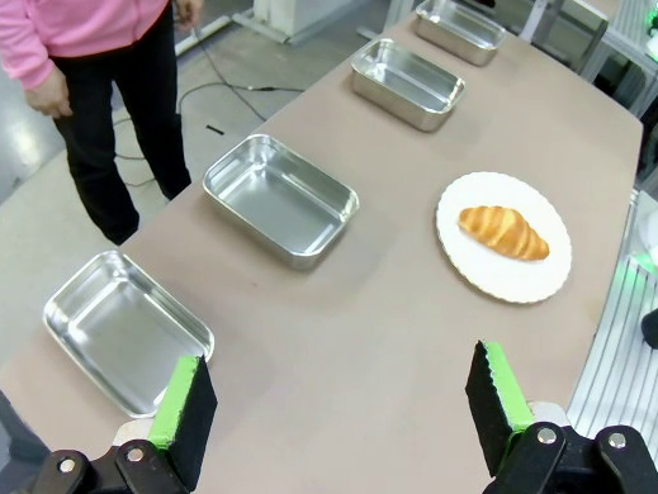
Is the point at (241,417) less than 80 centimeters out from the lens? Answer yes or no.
Yes.
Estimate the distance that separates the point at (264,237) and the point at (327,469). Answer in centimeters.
Roughly 28.2 centimeters in a straight line.
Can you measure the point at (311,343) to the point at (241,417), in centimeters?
Around 12.0 centimeters, point to point.
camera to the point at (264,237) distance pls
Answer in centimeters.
The camera is 55.5 centimeters from the point at (264,237).
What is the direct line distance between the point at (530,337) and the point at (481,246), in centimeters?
My estimate is 14.7 centimeters.
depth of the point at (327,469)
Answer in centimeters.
The camera is 46.6 centimeters from the point at (327,469).
